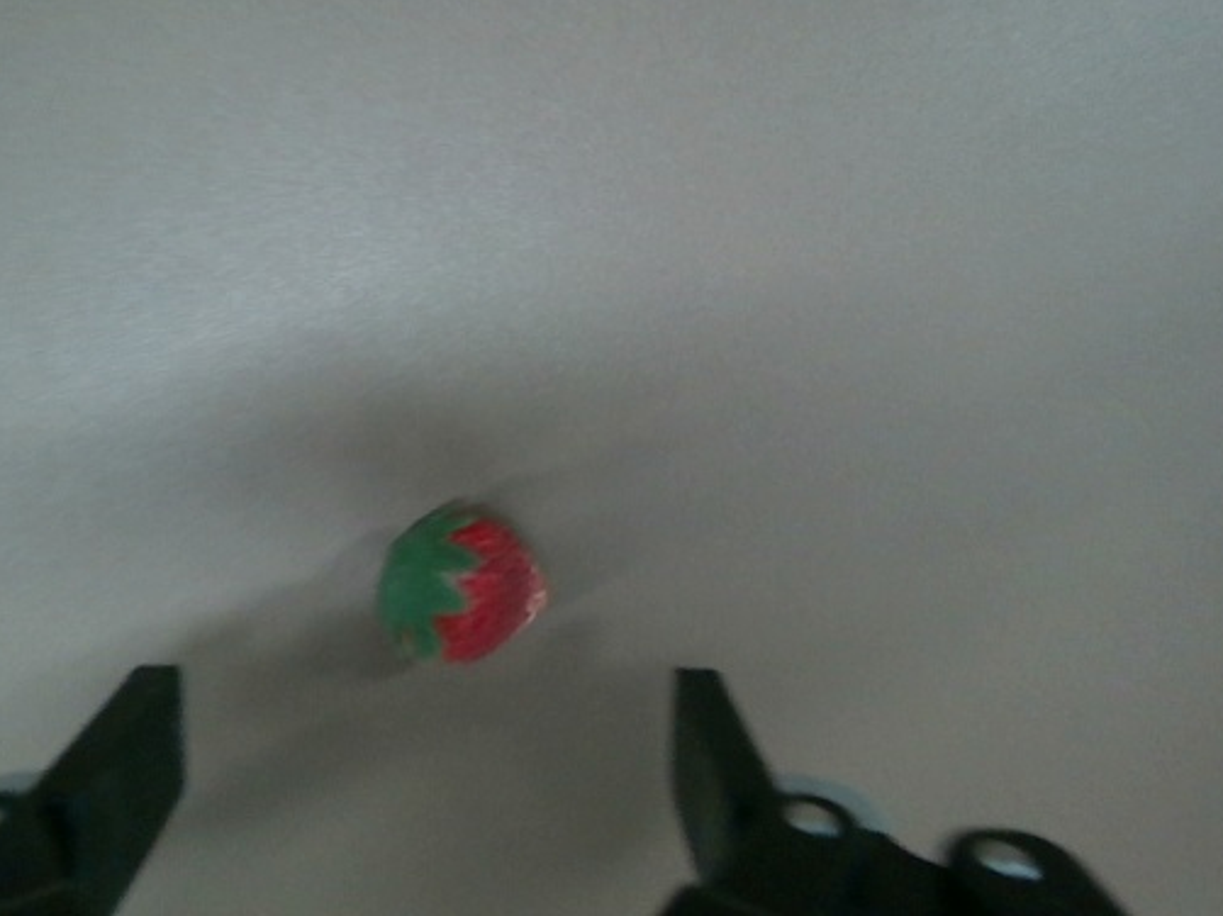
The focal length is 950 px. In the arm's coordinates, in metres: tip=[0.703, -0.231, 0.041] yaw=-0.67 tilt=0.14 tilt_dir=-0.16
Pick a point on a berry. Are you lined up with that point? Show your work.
Berry: at (464, 583)
Where the gripper would land: (420, 646)
Error right in the image ≈ 0.009 m
Error up in the image ≈ 0.013 m
Image right, in the arm's axes = (cos(yaw), sin(yaw)) = (cos(-0.67), sin(-0.67)) = (0.784, -0.621)
Image up, in the arm's axes = (-sin(yaw), cos(yaw)) = (0.621, 0.784)
Move = error right * image right + error up * image up = 0.009 * (0.784, -0.621) + 0.013 * (0.621, 0.784) = (0.015, 0.005) m
Target = tip + move = (0.703, -0.231) + (0.015, 0.005) = (0.718, -0.226) m
Length of the move = sqrt(0.015^2 + 0.005^2) = 0.016 m
Lined up (within 0.02 m)? 0.016 < 0.02, so yes
